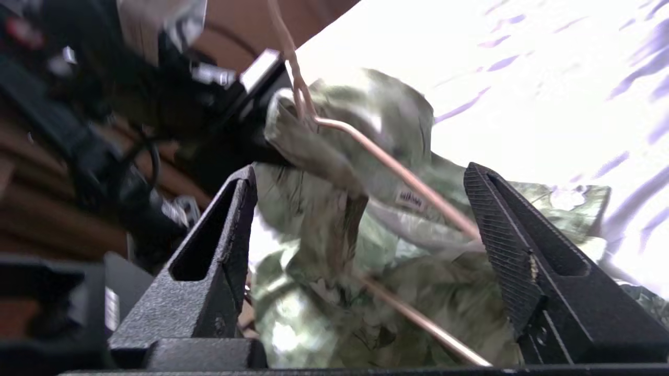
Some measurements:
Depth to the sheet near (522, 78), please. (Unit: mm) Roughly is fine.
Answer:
The sheet near (522, 78) is at a depth of 436 millimeters.
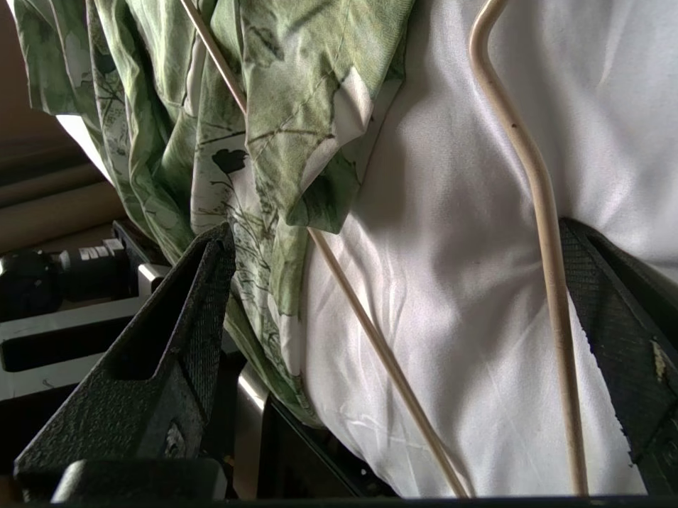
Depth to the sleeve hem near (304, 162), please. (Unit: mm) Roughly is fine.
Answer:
The sleeve hem near (304, 162) is at a depth of 141 millimeters.
